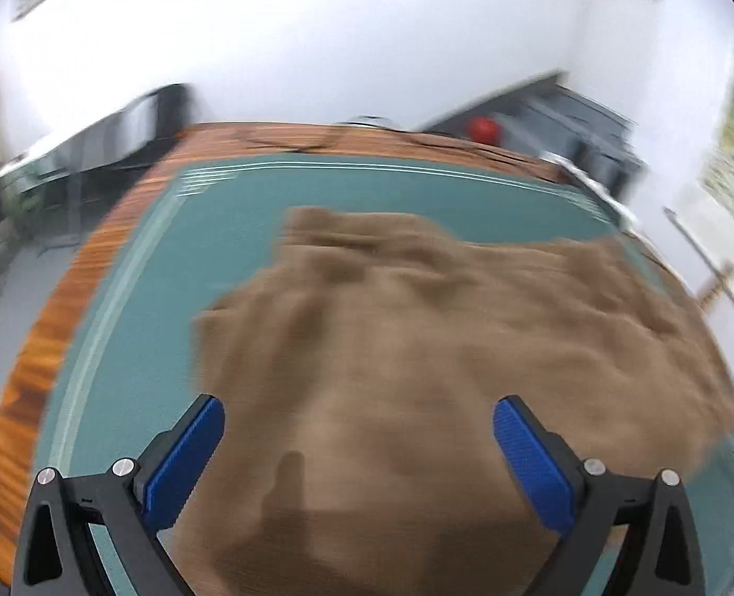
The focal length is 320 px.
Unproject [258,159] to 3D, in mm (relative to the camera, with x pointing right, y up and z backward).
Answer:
(-158, 204, -423)

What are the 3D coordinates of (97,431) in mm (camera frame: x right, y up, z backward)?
(-184, -90, -147)

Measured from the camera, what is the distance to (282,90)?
5.078 ft

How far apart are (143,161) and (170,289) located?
5.229ft

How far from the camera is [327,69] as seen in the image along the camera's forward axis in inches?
58.58

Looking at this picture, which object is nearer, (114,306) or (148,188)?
(114,306)

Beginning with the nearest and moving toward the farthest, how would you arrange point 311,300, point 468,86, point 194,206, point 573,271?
1. point 311,300
2. point 573,271
3. point 194,206
4. point 468,86

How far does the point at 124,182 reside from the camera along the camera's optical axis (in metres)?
1.691

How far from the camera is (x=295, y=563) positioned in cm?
9.5

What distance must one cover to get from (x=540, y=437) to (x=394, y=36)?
6.515 feet

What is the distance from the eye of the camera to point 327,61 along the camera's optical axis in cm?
145.2

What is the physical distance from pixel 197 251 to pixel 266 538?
0.256 metres

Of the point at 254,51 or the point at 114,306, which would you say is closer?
the point at 114,306

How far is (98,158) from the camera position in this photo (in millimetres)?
1460

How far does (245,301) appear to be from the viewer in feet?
0.611

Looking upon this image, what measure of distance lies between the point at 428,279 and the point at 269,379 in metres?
0.126

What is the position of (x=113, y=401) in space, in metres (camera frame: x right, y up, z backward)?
(-0.177, -0.072, -0.165)

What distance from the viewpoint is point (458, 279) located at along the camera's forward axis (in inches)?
9.24

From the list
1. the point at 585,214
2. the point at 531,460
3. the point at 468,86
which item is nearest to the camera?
the point at 531,460

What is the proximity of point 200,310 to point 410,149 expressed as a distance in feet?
1.452

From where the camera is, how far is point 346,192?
37.1 centimetres

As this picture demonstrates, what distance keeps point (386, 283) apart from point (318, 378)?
0.082 meters

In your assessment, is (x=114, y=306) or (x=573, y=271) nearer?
(x=114, y=306)
